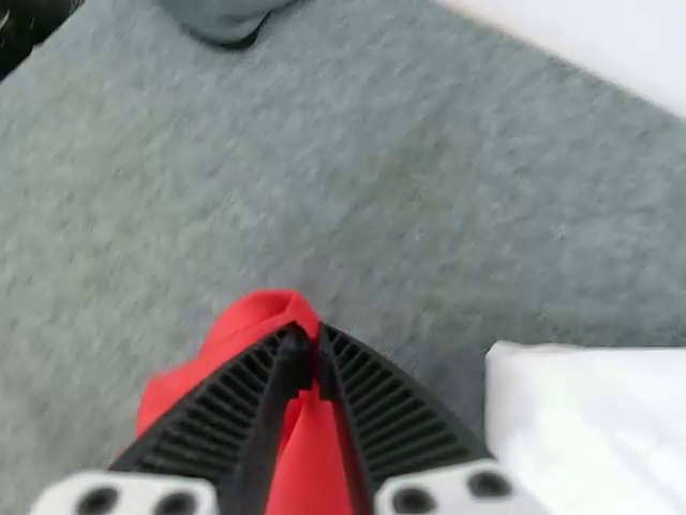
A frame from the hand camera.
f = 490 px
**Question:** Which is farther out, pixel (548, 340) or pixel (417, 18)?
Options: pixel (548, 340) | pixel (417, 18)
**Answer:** pixel (417, 18)

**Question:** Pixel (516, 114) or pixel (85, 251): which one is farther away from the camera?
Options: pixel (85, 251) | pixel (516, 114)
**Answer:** pixel (85, 251)

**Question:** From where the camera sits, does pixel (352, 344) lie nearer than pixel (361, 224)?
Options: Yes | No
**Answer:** Yes

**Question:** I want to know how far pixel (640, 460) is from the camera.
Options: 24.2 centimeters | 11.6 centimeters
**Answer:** 24.2 centimeters

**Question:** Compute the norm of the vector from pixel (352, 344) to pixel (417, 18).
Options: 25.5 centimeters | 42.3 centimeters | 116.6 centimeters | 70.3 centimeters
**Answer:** 25.5 centimeters

